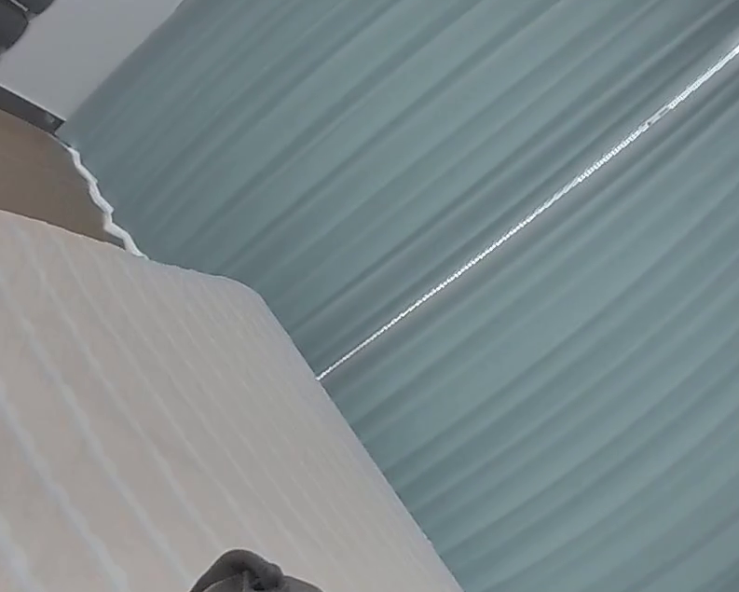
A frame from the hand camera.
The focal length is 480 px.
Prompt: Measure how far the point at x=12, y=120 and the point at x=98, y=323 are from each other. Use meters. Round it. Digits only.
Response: 1.76

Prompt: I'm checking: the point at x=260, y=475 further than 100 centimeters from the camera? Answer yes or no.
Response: no

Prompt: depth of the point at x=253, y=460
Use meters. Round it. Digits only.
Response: 0.68

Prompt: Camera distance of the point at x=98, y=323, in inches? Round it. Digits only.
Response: 22

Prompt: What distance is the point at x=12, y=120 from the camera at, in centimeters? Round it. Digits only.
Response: 163

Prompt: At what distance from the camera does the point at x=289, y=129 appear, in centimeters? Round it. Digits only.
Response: 179

